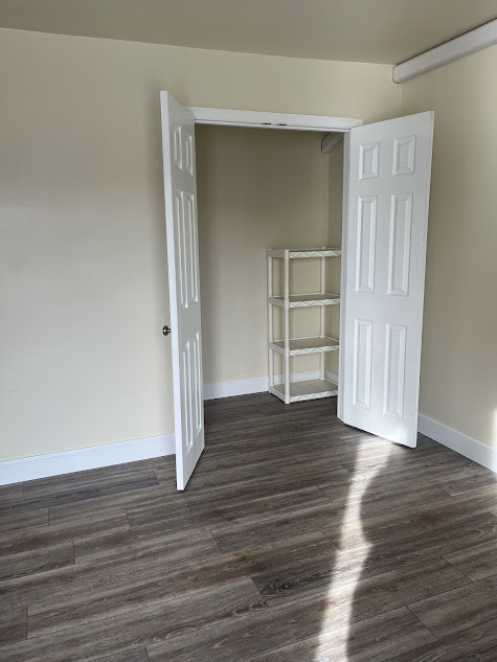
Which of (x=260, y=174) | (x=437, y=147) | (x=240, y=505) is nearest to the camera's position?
(x=240, y=505)

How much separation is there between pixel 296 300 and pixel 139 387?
1.76 meters

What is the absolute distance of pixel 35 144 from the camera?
274 centimetres

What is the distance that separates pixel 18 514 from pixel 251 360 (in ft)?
7.81

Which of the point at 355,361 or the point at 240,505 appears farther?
the point at 355,361

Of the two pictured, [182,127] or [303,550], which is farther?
[182,127]

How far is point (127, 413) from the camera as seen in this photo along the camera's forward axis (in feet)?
10.4

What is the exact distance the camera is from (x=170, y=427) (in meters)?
3.32

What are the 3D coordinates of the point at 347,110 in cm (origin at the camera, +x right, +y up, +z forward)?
(68, 152, 339)

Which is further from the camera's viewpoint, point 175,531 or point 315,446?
point 315,446

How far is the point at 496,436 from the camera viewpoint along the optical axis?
2969 mm

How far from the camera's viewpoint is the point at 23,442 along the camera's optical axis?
9.70 ft

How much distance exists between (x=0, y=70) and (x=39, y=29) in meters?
0.30

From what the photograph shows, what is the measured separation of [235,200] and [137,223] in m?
1.45

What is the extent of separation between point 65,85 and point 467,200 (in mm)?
2465

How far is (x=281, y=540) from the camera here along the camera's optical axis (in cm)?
237

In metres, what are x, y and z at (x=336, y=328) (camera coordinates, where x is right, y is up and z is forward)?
(0.82, 0.02, 4.59)

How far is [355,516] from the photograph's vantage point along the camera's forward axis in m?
2.55

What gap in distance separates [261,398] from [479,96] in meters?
2.78

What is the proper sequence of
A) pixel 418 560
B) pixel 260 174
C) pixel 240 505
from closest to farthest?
pixel 418 560
pixel 240 505
pixel 260 174

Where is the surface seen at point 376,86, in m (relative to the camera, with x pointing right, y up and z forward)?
(0.89, 1.71, 3.43)

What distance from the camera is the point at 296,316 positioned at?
4.62 metres

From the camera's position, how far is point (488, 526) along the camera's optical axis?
245 cm
